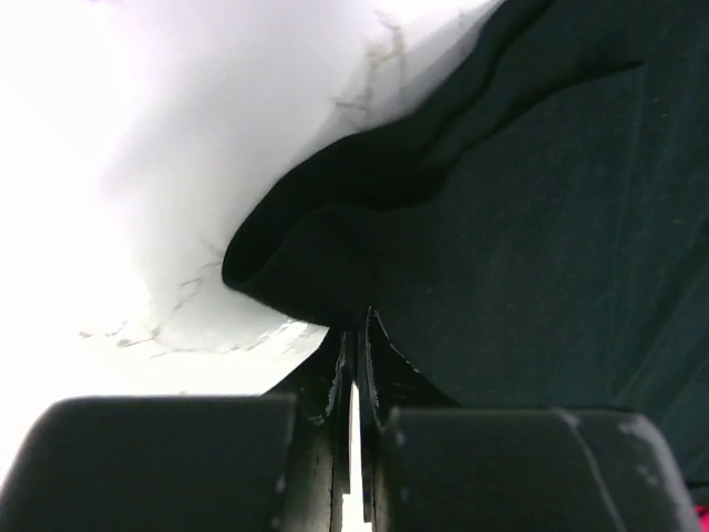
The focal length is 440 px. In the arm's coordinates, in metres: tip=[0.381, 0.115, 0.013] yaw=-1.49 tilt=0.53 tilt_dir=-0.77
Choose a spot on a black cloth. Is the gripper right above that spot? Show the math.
Black cloth: at (521, 224)
Where the gripper would land: (352, 317)
Offset right in the image ≈ 0.067 m
Offset up in the image ≈ 0.024 m
Image right, in the arm's axes = (cos(yaw), sin(yaw)) = (cos(-1.49), sin(-1.49)) = (0.081, -0.997)
Image up, in the arm's axes = (-sin(yaw), cos(yaw)) = (0.997, 0.081)
Move = offset right * image right + offset up * image up = 0.067 * (0.081, -0.997) + 0.024 * (0.997, 0.081) = (0.029, -0.065) m
New position = tip + move = (0.381, 0.115) + (0.029, -0.065) = (0.410, 0.050) m
Distance to move = sqrt(0.029^2 + (-0.065)^2) = 0.071 m
Lined up (within 0.02 m)? 0.071 >= 0.02, so no
